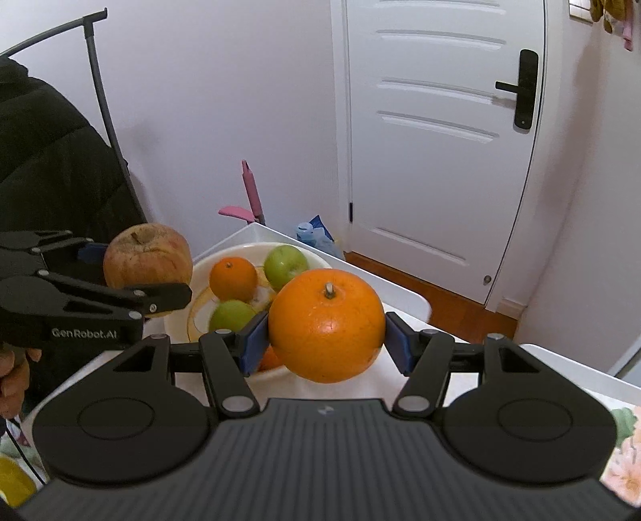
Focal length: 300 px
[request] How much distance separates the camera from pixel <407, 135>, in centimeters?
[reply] 108.1 centimeters
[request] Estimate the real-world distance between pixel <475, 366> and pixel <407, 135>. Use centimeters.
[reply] 114.1 centimeters
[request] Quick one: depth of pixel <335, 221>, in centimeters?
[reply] 150.8 centimeters
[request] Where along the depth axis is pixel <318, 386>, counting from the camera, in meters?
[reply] 0.262 meters
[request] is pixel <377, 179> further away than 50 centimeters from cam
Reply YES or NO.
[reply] YES
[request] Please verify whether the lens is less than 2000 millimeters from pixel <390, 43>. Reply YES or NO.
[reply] YES
